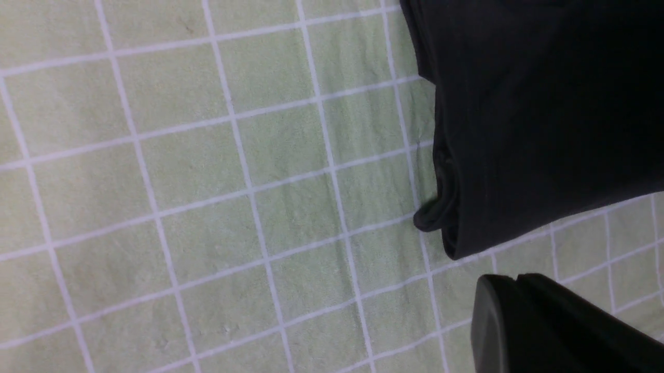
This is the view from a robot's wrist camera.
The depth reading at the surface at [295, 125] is 25.1 centimetres.
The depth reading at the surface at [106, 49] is 21.7 centimetres.
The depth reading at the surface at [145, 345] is 23.9 centimetres.
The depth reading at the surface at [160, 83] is 22.7 centimetres.
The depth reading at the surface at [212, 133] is 23.8 centimetres.
